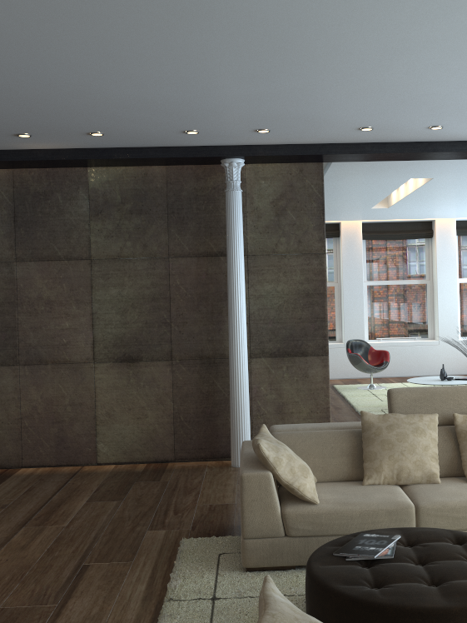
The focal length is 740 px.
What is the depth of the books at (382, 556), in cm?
353.4
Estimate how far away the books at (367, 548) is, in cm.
354.8
